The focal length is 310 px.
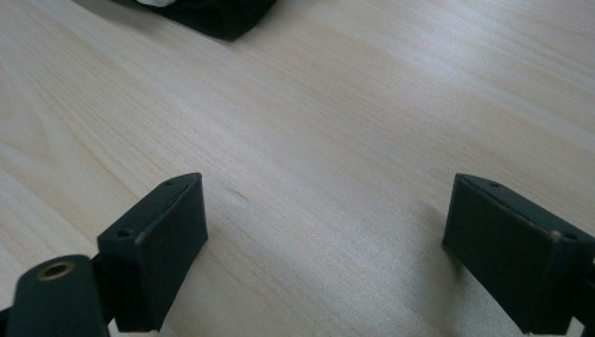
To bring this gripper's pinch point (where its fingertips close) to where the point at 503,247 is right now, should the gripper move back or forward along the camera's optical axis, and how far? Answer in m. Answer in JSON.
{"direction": "back", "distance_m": 0.043}

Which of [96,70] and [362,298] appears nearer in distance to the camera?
[362,298]

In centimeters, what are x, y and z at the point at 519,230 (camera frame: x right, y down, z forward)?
(4.8, 1.3, 6.5)

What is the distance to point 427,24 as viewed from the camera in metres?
0.158

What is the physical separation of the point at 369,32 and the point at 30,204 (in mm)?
163

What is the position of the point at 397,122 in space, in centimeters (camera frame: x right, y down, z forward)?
(4.3, -1.9, 12.9)

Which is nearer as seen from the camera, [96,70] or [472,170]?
[472,170]

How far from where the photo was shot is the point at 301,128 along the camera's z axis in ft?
0.418

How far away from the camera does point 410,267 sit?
103mm

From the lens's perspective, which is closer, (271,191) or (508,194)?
(508,194)

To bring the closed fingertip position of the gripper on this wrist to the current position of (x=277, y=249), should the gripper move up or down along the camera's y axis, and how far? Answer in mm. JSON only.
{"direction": "down", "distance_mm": 21}

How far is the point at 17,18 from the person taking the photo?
0.157 metres

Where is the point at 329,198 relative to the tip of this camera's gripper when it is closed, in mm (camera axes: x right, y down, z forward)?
(3, 5, 1)

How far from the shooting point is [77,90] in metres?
0.135

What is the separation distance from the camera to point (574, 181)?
4.62 inches

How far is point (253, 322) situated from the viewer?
94 mm

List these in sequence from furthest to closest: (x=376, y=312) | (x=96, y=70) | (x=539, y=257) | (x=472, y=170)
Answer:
(x=96, y=70) → (x=472, y=170) → (x=376, y=312) → (x=539, y=257)

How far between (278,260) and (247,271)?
0.035ft

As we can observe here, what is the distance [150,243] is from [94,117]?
0.312 feet

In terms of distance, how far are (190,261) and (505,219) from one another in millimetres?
77

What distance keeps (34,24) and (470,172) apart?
0.720 ft

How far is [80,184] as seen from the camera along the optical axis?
4.51 inches

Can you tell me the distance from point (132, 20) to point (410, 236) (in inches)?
6.64

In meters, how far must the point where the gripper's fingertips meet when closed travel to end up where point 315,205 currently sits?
0.008

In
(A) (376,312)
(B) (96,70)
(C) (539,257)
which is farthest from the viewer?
(B) (96,70)

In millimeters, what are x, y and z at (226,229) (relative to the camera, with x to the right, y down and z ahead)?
(-25, 22, 108)

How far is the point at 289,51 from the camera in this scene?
0.148 m
